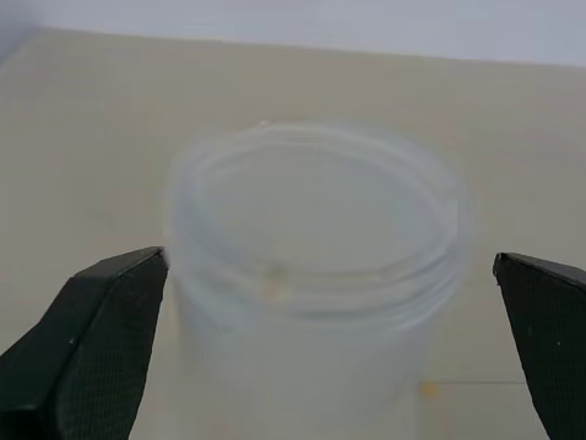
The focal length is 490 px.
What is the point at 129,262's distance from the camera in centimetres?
8.4

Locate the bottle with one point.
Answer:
(319, 273)

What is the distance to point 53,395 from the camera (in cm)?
5.6

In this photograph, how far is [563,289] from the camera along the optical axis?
3.00 inches

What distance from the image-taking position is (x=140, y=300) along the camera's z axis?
0.084 metres

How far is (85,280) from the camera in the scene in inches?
2.89

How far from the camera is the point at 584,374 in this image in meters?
0.070

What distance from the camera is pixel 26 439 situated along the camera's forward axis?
55mm
